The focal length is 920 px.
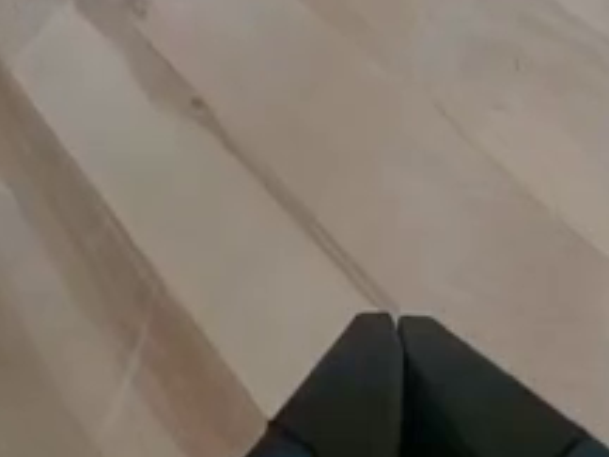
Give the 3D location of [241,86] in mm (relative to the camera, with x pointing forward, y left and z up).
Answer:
(297, 21, 47)

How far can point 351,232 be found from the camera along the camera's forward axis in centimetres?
26.1

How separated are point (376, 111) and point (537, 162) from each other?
0.05 metres

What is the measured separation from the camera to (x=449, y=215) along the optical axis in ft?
0.82

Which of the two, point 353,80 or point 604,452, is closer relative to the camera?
point 604,452

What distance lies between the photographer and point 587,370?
221mm

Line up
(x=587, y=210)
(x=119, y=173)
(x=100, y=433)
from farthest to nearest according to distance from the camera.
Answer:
(x=119, y=173) > (x=100, y=433) > (x=587, y=210)

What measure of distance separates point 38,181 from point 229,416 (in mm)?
118

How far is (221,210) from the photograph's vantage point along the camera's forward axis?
0.28 meters

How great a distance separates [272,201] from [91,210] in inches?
2.67

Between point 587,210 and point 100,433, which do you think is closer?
point 587,210

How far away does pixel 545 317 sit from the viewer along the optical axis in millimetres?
230

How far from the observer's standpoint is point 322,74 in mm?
285

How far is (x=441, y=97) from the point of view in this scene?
0.869ft

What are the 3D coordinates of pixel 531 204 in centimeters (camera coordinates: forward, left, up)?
(24.2, -6.1, 0.7)

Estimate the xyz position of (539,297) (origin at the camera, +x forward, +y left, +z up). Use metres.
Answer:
(0.232, -0.060, -0.017)

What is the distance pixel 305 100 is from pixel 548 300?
10.0 cm

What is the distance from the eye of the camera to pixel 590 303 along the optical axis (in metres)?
0.23

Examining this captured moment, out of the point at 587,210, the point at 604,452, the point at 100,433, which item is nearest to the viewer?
the point at 604,452

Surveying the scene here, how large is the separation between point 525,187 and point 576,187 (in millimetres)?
13

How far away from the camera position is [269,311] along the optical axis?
26.3 cm

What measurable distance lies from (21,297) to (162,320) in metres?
0.06
